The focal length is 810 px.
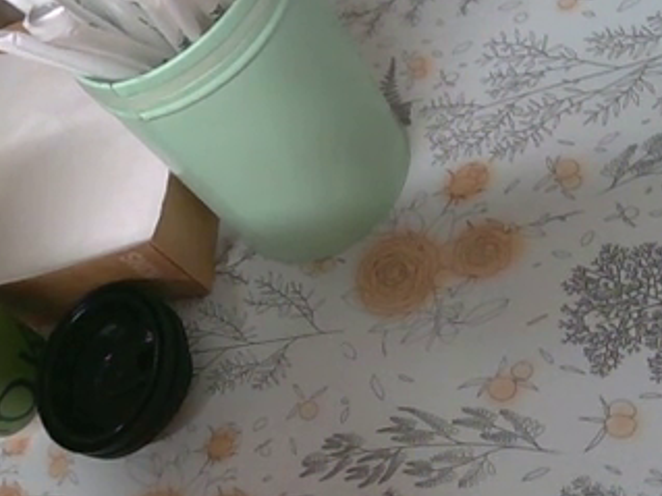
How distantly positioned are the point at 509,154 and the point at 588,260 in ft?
0.226

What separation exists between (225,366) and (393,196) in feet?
0.398

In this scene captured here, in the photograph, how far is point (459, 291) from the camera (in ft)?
1.253

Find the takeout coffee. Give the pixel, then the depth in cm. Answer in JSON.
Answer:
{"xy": [113, 368], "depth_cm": 41.8}

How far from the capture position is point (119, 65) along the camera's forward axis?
307 mm

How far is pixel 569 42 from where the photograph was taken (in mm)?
422

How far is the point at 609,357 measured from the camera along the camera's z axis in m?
0.342

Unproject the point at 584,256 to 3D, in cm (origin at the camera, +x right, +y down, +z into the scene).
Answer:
(10.8, 0.4, 36.7)

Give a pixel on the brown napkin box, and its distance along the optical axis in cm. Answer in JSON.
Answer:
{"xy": [175, 241], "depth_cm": 41.5}

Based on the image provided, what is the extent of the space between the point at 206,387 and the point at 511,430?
0.508 ft

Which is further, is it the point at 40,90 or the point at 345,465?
the point at 40,90

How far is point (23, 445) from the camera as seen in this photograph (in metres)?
0.444

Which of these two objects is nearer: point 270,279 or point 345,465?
point 345,465

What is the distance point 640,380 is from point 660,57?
6.13 inches

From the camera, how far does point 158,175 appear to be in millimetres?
441

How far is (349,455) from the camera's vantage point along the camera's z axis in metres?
0.366

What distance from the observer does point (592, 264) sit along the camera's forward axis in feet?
1.192

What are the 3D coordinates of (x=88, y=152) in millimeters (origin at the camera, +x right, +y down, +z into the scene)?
(-146, -57, 476)

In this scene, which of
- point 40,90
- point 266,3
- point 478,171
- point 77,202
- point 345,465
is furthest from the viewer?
point 40,90
